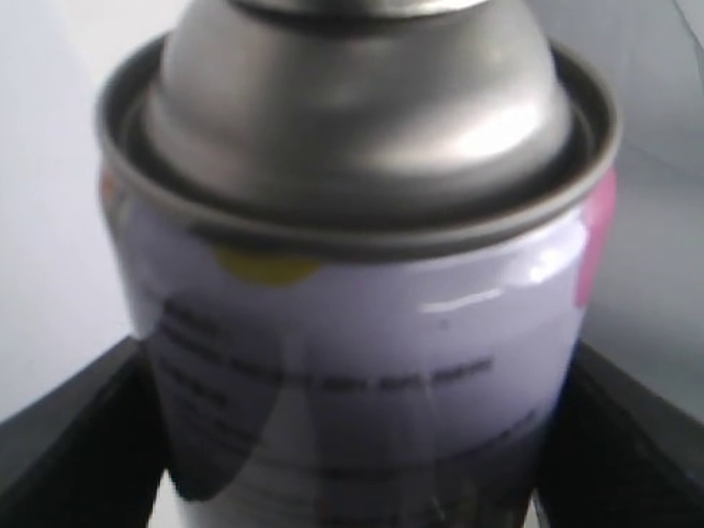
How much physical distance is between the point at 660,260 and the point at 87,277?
732mm

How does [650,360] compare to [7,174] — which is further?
[650,360]

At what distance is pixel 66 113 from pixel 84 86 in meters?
0.01

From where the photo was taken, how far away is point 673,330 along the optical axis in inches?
33.72

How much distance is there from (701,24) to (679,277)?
29.5cm

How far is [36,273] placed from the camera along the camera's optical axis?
20.8cm

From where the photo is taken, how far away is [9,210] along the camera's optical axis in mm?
200

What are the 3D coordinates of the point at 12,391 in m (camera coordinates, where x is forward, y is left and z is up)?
(0.202, 0.096, -0.036)

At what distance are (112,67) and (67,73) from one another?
0.71 inches

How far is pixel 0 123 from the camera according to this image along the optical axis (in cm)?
19.8

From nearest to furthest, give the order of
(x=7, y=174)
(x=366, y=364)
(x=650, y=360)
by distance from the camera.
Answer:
(x=366, y=364)
(x=7, y=174)
(x=650, y=360)

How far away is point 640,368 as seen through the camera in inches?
35.61

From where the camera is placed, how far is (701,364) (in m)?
0.86

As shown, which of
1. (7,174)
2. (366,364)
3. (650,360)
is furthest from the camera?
(650,360)

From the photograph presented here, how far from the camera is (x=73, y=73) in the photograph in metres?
0.22

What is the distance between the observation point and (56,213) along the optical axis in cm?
21.4

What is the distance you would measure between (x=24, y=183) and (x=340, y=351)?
0.16 metres

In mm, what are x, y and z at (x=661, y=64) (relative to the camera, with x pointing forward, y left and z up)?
(679, -299, 193)

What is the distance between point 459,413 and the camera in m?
0.09

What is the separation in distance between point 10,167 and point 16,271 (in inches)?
1.18

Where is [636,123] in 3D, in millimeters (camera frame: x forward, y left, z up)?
(726, -292, 145)
